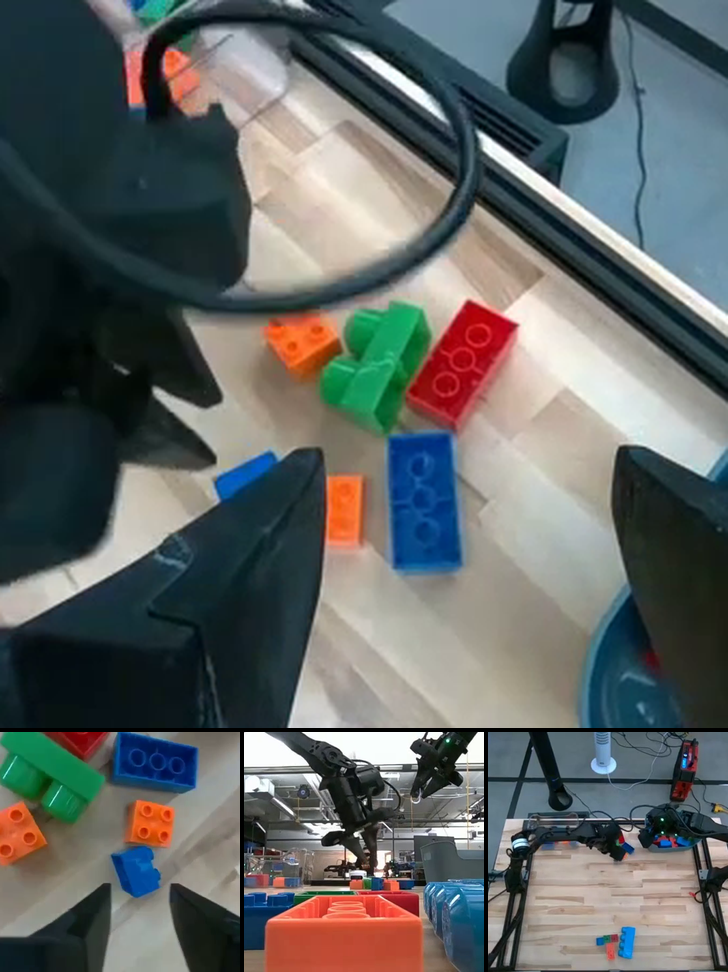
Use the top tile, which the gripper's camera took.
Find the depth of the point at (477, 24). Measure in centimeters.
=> 161.1 cm from the camera.
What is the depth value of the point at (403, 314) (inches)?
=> The depth is 14.2 in.
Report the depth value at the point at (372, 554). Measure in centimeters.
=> Somewhere near 34.4 cm.
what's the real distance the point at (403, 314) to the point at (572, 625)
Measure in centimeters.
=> I'd say 17.2 cm.
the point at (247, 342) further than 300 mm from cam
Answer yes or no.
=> yes
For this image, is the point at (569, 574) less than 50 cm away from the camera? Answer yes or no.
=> yes
